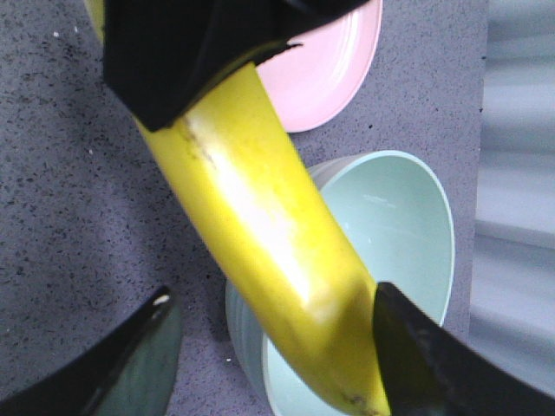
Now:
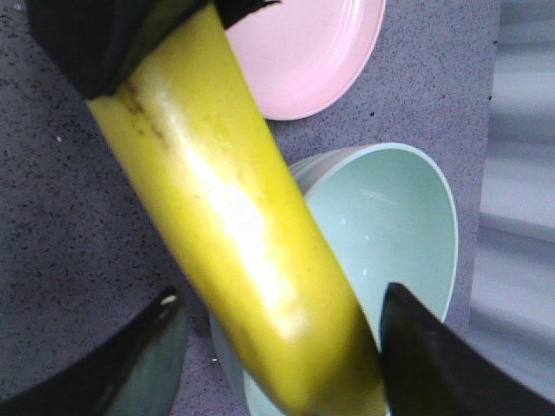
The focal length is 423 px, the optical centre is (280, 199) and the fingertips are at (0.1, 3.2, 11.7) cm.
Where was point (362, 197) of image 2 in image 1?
[363, 202]
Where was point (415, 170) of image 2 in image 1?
[413, 176]
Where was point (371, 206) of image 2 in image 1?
[372, 211]
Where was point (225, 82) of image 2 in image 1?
[259, 112]
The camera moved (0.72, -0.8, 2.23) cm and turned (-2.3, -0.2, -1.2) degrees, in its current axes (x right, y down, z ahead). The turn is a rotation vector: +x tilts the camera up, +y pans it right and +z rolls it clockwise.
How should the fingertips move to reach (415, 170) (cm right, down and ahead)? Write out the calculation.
In image 1: (413, 176)
Lens distortion: small
Corrected for the turn = (413, 176) rotated by (2.3, 0.2, 1.2) degrees = (416, 162)
Disparity in y = 162 - 170 = -8 px, too small to triangulate
Depth by eye ~ 28.9 cm
Right of the camera = (x - centre x) * depth / focal length = (415 - 280) * 28.9 / 423 = 9.2 cm
Down from the camera = (y - centre y) * depth / focal length = (170 - 199) * 28.9 / 423 = -2.0 cm
Offset = (right, down, depth) - fingertips = (9.2, -2.0, 28.9) - (0.1, 3.2, 11.7) = (9.1, -5.2, 17.2) cm
Is that point where the fingertips would close? no
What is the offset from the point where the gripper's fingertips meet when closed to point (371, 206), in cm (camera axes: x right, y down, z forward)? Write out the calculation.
In image 1: (372, 211)
Lens distortion: small
Corrected for the turn = (372, 211) rotated by (2.3, 0.2, 1.2) degrees = (373, 196)
Disparity in y = 196 - 206 = -10 px
Pixels from centre = 196 - 199 = -3 px
Depth = (focal length * move down - pixels from centre * move ahead) / disparity = (423 * (-0.8) - (-3) * 2.23) / (-10) = (-338.4 - (-6.69)) / (-10) = -331.71 / (-10) = 33.2 cm
Right of the camera = (x - centre x) * depth / focal length = (371 - 280) * 33.2 / 423 = 7.1 cm
Down from the camera = (y - centre y) * depth / focal length = (206 - 199) * 33.2 / 423 = 0.5 cm
Offset = (right, down, depth) - fingertips = (7.1, 0.5, 33.2) - (0.1, 3.2, 11.7) = (7.0, -2.7, 21.5) cm
Is that point where the fingertips would close? no
